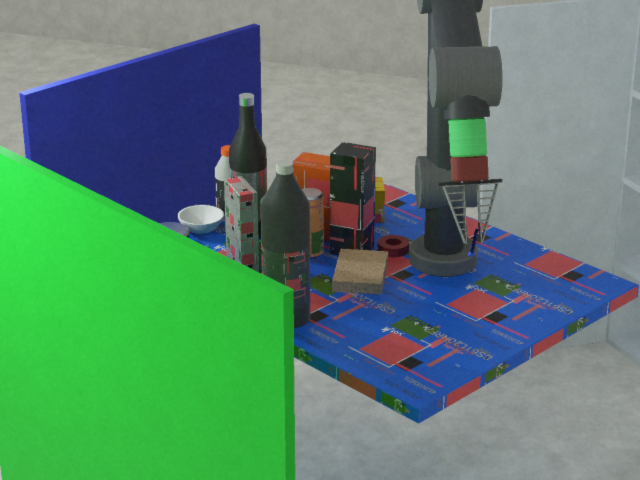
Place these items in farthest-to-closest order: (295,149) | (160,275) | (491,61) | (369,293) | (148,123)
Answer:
(295,149) → (148,123) → (369,293) → (491,61) → (160,275)

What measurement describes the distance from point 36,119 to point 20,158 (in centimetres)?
54.4

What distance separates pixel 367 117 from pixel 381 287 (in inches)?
110.48

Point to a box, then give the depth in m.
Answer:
[360,271], 2.840 m

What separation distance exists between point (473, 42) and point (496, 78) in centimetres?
9.9

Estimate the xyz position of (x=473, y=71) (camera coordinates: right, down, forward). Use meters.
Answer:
(0.258, -0.283, 2.474)

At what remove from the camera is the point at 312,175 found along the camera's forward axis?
296.1 centimetres

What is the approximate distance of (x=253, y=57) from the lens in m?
3.45

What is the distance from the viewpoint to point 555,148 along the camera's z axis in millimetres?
3739

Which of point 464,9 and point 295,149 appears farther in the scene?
point 295,149

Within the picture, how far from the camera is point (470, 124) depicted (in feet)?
8.20

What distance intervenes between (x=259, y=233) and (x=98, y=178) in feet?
1.44

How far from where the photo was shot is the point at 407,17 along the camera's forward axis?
19.148 feet

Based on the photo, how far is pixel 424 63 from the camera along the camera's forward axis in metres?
5.90

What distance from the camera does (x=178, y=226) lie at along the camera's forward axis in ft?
9.82

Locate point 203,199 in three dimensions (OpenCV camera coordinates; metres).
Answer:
(-0.275, -0.096, 3.482)

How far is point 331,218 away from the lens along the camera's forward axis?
9.593ft

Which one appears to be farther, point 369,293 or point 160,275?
point 369,293
